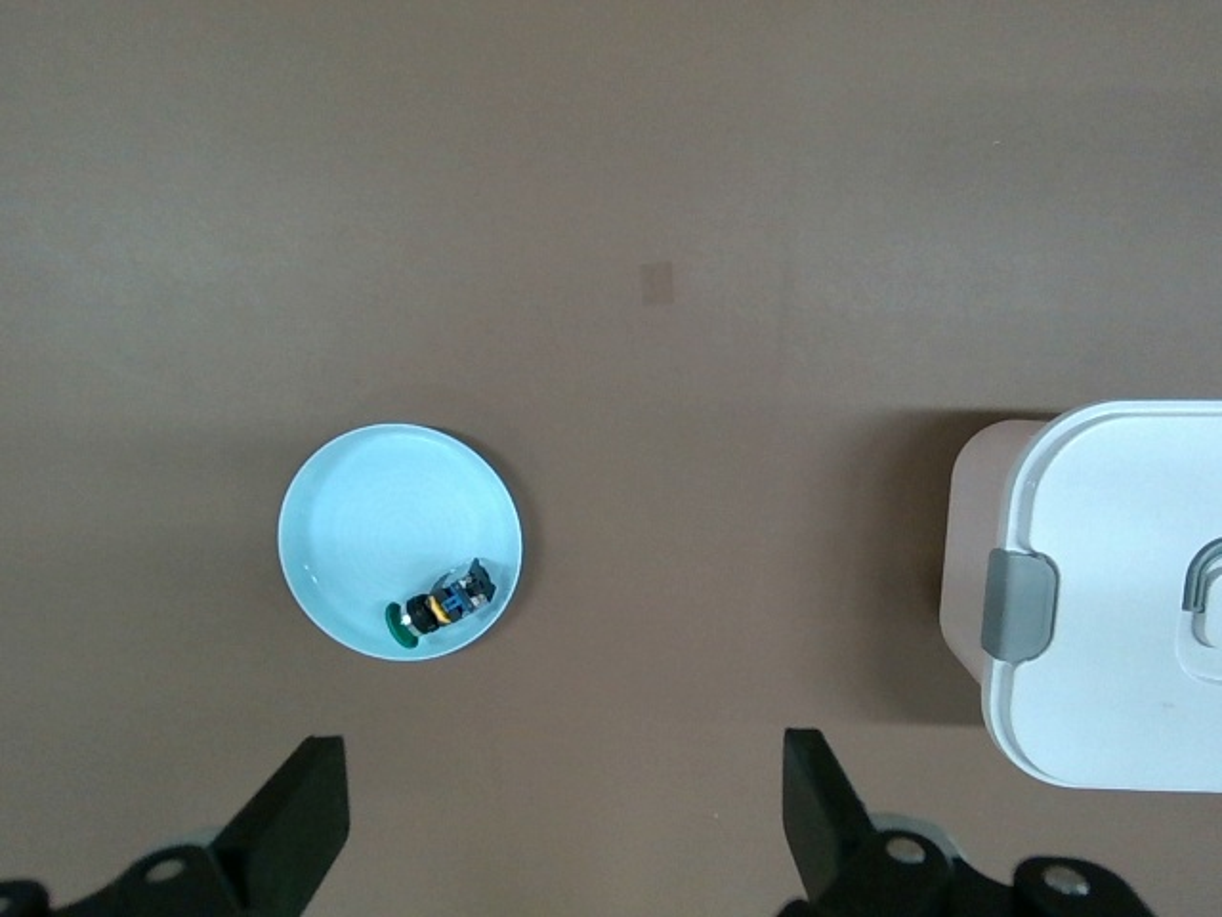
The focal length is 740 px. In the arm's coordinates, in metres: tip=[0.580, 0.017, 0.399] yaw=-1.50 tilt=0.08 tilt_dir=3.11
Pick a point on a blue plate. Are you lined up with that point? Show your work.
Blue plate: pixel (365, 526)
Where the gripper would land: (608, 459)
Error right in the image ~ -0.186 m
Error up in the image ~ -0.047 m
Image right, in the arm's axes = (cos(yaw), sin(yaw)) = (cos(-1.50), sin(-1.50)) = (0.071, -0.997)
Image up, in the arm's axes = (-sin(yaw), cos(yaw)) = (0.997, 0.071)
Move = error right * image right + error up * image up = -0.186 * (0.071, -0.997) + (-0.047) * (0.997, 0.071) = (-0.060, 0.182) m
Goal = tip + move = (0.580, 0.017) + (-0.060, 0.182) = (0.520, 0.199) m
Distance to move = sqrt((-0.060)**2 + 0.182**2) = 0.192 m
Lined up (within 0.02 m)? 0.192 >= 0.02, so no
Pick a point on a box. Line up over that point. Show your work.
Box: pixel (1108, 595)
Where the gripper would land: (608, 459)
Error right in the image ~ 0.292 m
Error up in the image ~ -0.062 m
Image right, in the arm's axes = (cos(yaw), sin(yaw)) = (cos(-1.50), sin(-1.50)) = (0.071, -0.997)
Image up, in the arm's axes = (-sin(yaw), cos(yaw)) = (0.997, 0.071)
Move = error right * image right + error up * image up = 0.292 * (0.071, -0.997) + (-0.062) * (0.997, 0.071) = (-0.041, -0.296) m
Goal = tip + move = (0.580, 0.017) + (-0.041, -0.296) = (0.539, -0.279) m
Distance to move = sqrt((-0.041)**2 + (-0.296)**2) = 0.299 m
Lined up before the move (within 0.02 m)? 0.299 >= 0.02, so no
